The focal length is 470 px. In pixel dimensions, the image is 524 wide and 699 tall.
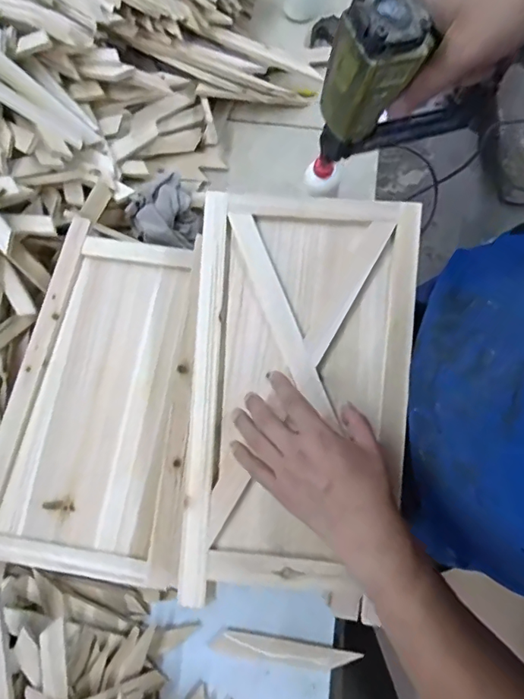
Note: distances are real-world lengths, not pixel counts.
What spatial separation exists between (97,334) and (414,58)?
51.4 cm

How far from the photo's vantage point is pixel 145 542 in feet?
1.898

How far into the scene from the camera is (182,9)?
2.481ft

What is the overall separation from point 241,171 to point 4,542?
64.5 centimetres

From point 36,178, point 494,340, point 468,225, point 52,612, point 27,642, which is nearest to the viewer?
point 494,340

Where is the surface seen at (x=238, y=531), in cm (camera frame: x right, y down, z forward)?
(-2.5, 18.9, 49.2)

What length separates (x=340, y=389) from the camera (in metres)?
0.510

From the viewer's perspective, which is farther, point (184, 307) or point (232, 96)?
point (232, 96)

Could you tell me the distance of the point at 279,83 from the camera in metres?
0.833

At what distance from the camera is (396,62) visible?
0.313 m

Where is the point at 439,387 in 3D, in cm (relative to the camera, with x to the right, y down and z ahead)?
(15.3, 3.3, 40.8)

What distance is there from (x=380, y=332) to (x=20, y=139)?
0.569m

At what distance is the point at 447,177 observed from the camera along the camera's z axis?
1462 mm

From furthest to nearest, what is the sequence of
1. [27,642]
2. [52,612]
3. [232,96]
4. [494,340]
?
[232,96], [52,612], [27,642], [494,340]

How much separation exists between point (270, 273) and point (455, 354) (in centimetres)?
23.7

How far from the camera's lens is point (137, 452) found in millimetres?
592

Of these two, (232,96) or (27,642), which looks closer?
(27,642)

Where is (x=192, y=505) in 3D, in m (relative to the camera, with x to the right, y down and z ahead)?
(-0.071, 0.160, 0.487)

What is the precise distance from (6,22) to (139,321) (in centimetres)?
46.8

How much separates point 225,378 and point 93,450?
0.221 metres

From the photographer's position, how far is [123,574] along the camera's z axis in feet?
1.837

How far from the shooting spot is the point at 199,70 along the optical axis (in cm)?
78.3

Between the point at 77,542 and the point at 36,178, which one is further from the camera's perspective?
the point at 36,178
